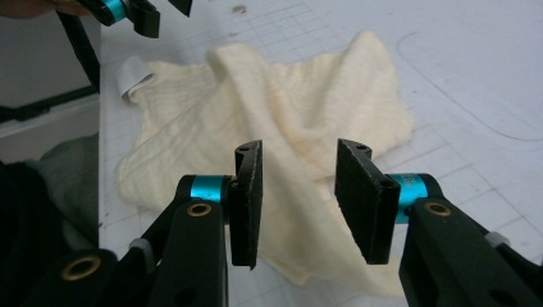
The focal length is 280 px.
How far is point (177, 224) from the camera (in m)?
0.062
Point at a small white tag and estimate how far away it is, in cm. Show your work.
Position in the image: (132, 73)
Opposite edges: (117, 85), (145, 62)
Apparent span = sqrt((145 - 117)**2 + (85 - 62)**2) = 36 px
Real span ~ 3.5 cm
Distance = focal length * real span / apparent span = 280 * 3.5 / 36 = 27.2 cm
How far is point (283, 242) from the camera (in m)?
0.145
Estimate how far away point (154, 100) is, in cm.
25.4
